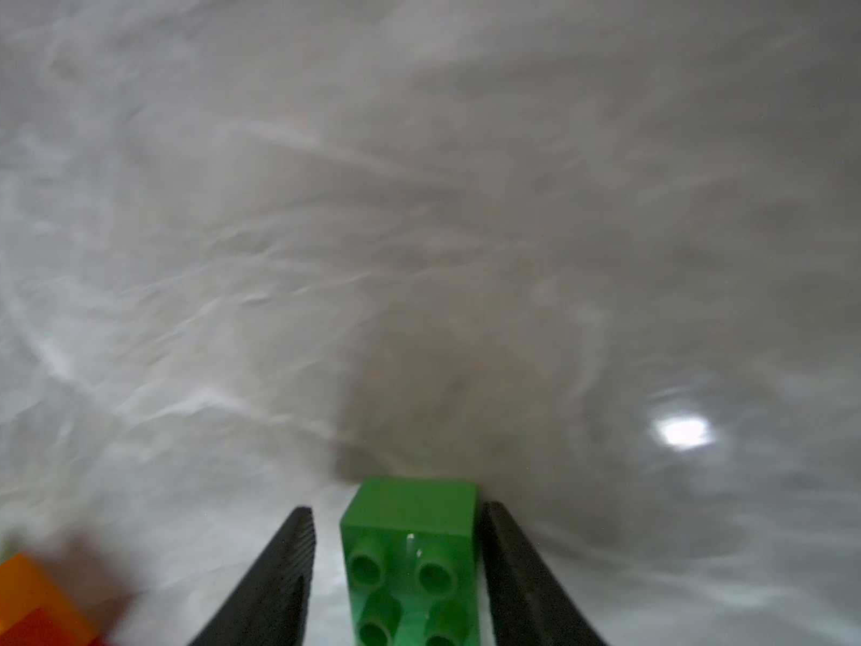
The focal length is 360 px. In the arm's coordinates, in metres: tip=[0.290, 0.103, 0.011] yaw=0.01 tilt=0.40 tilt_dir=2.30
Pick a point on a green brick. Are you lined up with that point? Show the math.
Green brick: pixel (413, 560)
Spot straight below the gripper: (397, 528)
Gap right in the picture: about 0.007 m
Gap up in the picture: about 0.004 m
Picture right, in the arm's axes = (cos(yaw), sin(yaw)) = (cos(0.01), sin(0.01)) = (1.000, 0.010)
Picture up, in the arm's axes = (-sin(yaw), cos(yaw)) = (-0.010, 1.000)
Move = gap right * picture right + gap up * picture up = 0.007 * (1.000, 0.010) + 0.004 * (-0.010, 1.000) = (0.007, 0.004) m
Target = tip + move = (0.290, 0.103) + (0.007, 0.004) = (0.297, 0.107) m
Distance to move = sqrt(0.007^2 + 0.004^2) = 0.008 m
Lined up (within 0.02 m)? 0.008 < 0.02, so yes
